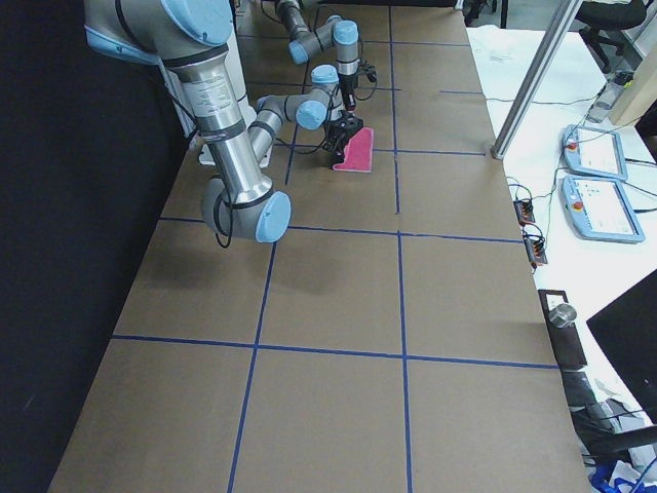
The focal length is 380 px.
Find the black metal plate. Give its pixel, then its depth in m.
(569, 350), 1.053 m
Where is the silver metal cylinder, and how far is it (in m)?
(564, 314), 1.086 m
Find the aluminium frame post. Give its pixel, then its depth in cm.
(539, 73), 114.5 cm
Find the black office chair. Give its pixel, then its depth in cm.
(595, 21), 306.7 cm
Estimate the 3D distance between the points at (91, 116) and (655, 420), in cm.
157.1
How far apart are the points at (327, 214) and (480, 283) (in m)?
0.527
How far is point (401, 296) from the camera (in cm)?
110.9
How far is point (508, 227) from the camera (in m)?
1.252
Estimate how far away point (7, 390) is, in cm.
80.7
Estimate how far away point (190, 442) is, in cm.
89.0
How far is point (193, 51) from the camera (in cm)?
61.2
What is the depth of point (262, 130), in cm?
103.8
